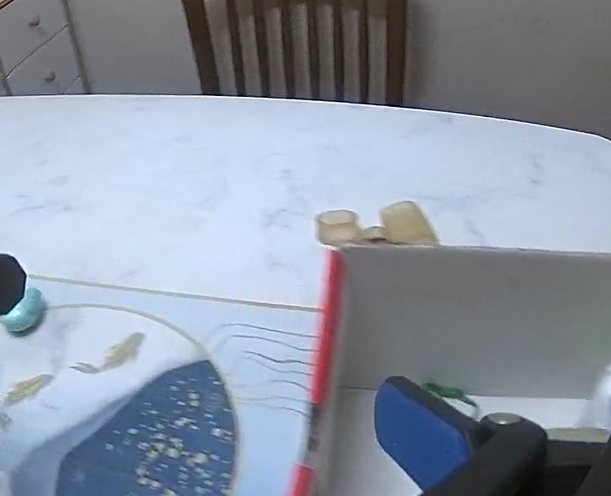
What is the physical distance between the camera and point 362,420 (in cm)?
35.3

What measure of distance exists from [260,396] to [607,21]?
3.939 feet

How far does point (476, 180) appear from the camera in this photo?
0.536 meters

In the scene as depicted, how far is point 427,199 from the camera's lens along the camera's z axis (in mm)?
519

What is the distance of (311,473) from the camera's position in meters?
0.224

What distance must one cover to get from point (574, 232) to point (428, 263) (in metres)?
0.239

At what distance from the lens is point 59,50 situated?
1293 mm

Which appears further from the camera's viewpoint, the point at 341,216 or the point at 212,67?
the point at 212,67

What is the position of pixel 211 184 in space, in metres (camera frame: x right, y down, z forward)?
(-0.084, -0.057, 0.550)

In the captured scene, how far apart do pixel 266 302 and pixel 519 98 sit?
1.091 m

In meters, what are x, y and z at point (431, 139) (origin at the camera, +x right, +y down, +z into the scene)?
(0.125, -0.104, 0.589)

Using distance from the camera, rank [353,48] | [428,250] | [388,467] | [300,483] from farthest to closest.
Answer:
[353,48], [388,467], [428,250], [300,483]

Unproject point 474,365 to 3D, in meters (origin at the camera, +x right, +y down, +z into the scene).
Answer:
(0.100, 0.067, 0.346)

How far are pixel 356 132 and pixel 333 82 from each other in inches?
28.99

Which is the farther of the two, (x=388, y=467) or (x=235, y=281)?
(x=235, y=281)

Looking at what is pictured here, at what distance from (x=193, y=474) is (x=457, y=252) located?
18.8 cm

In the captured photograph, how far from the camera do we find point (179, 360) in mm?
395

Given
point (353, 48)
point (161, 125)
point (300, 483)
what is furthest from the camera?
point (353, 48)

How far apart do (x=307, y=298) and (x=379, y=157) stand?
0.191 m

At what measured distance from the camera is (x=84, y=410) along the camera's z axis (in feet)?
1.191

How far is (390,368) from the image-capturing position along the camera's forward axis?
0.354m

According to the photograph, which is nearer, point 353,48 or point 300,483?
point 300,483

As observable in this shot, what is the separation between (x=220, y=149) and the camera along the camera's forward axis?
59.3 centimetres
